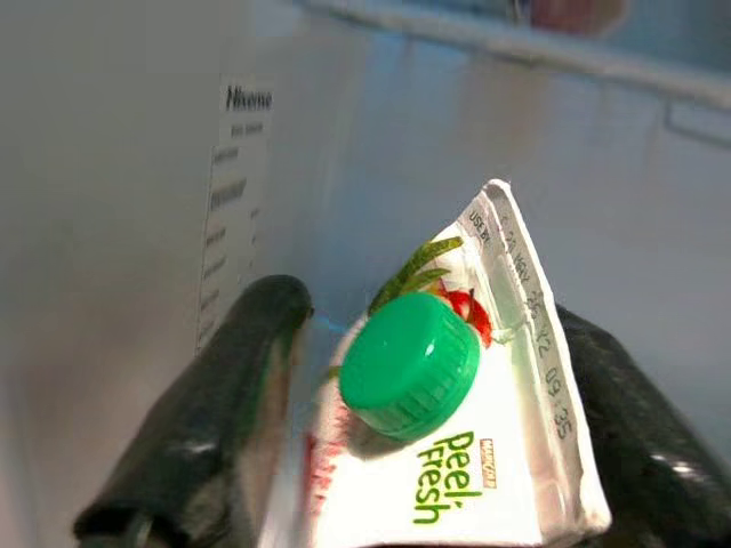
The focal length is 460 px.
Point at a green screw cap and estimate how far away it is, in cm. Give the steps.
Position in the image: (409, 364)
Endpoints: (364, 420), (456, 314)
Apparent size = sqrt((456 - 364)**2 + (420 - 314)**2) = 140 px
Physical size ~ 2.4 cm
Depth = focal length * physical size / apparent size = 460 * 2.4 / 140 = 7.9 cm
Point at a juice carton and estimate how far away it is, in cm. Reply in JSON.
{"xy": [480, 467], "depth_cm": 6.9}
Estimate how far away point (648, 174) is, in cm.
21.6
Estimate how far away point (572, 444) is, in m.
0.061
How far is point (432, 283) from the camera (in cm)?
9.5
